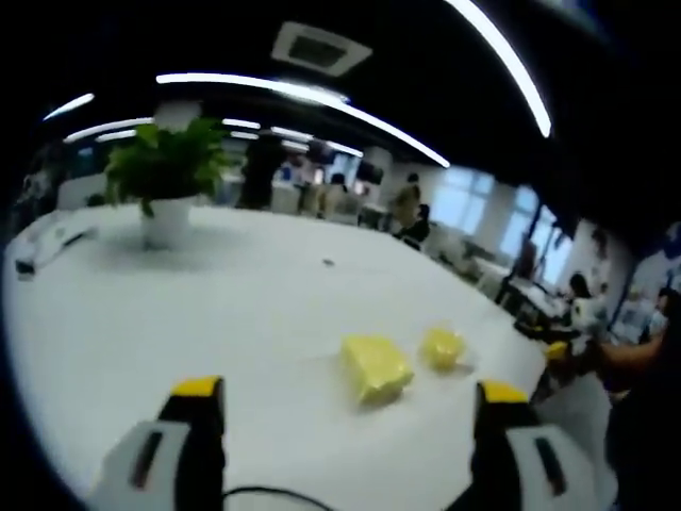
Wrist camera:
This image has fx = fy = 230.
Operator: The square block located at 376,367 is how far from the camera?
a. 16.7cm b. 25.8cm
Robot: b
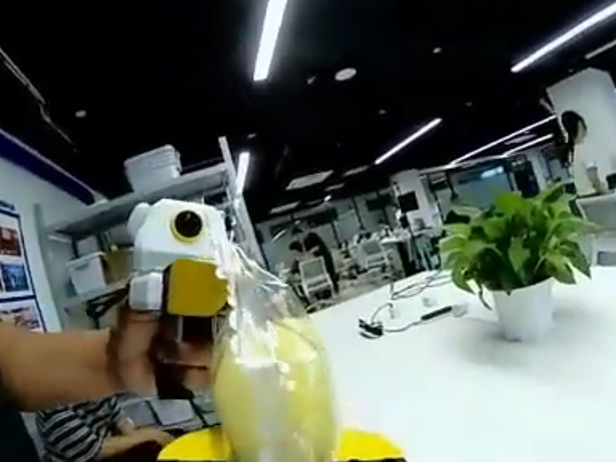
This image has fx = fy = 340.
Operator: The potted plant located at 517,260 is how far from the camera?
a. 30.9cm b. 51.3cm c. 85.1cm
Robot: b
